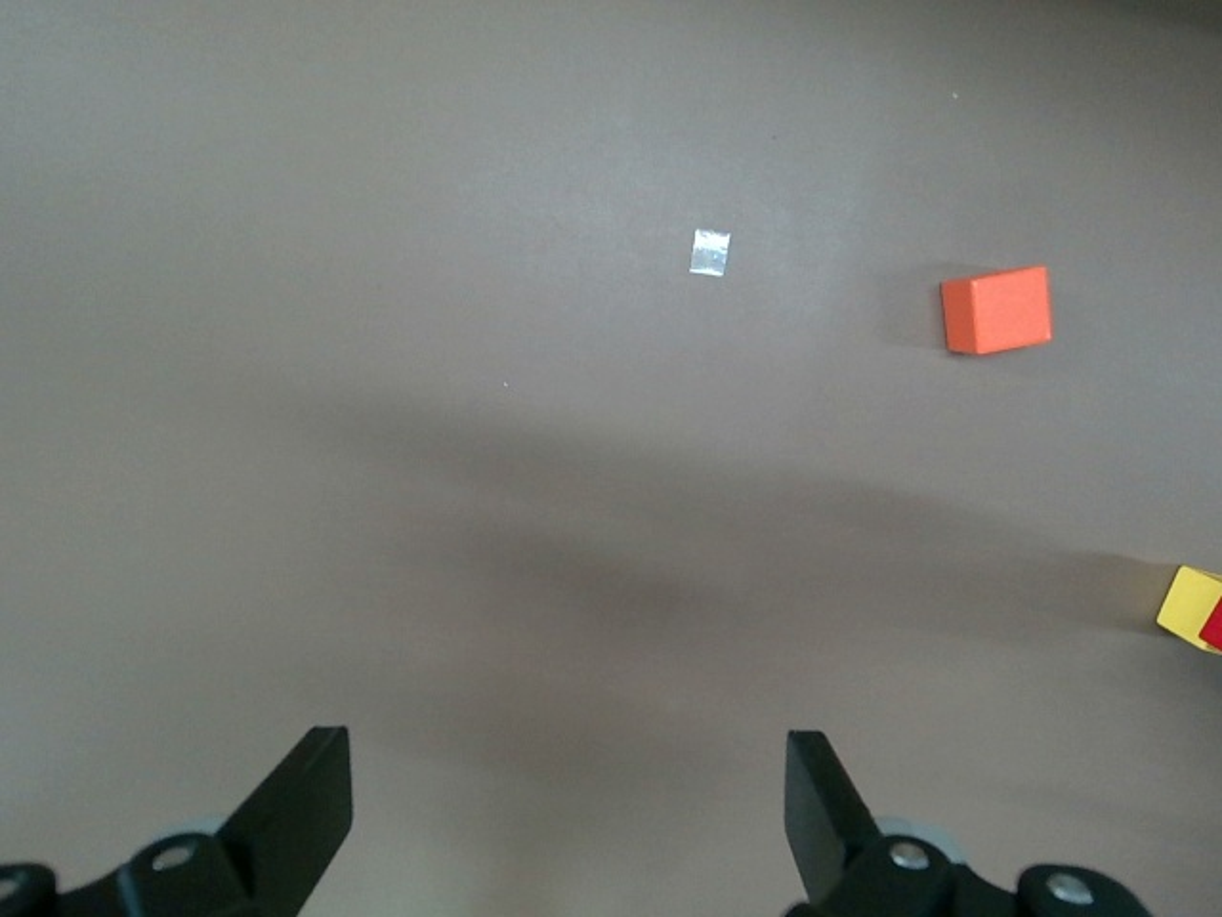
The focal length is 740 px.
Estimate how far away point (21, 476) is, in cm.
55.9
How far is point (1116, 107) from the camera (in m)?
0.496
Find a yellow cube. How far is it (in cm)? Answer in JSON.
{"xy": [1194, 597], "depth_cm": 54.5}
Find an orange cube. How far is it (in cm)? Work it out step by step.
Location: (999, 310)
Edge pixels: (991, 273), (1004, 348)
Size in the image = sqrt((1004 - 991)^2 + (348 - 273)^2) = 76 px
Physical size ≈ 5.0 cm
Distance from the camera = focal length * physical size / size in the image = 740 * 5.0 / 76 = 48.7 cm
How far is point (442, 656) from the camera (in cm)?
58.5
